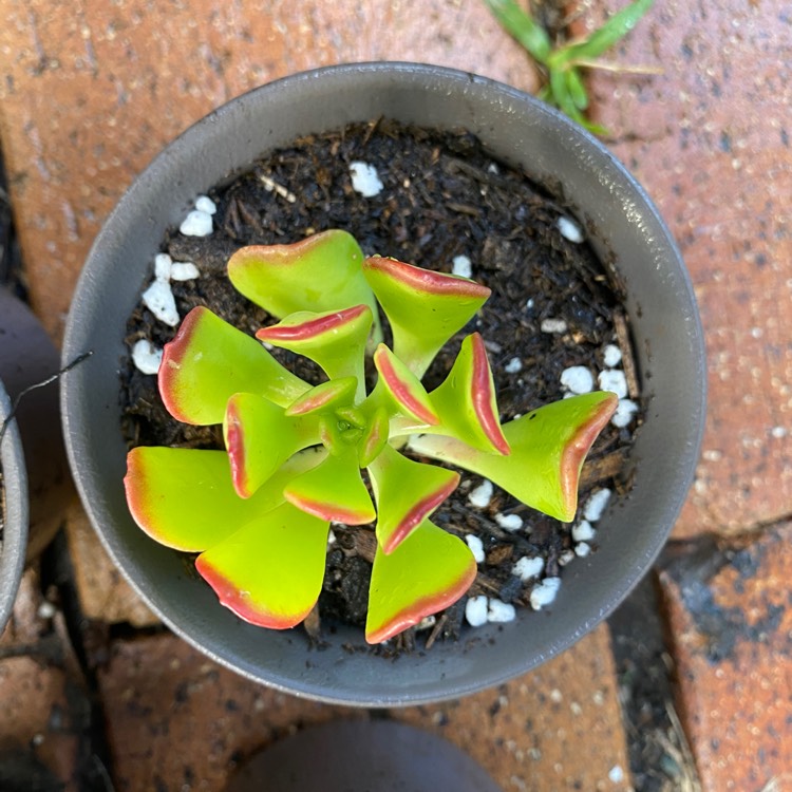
* **estimated width of the pot rim at (x=346, y=89) (centimetres):** 10.1
* **the pot rim at (x=346, y=89) / the gray plastic pot at (x=610, y=238) distance (centimetres):** 4.9
* **breadth of the gray plastic pot at (x=610, y=238) (centimetres):** 10.2
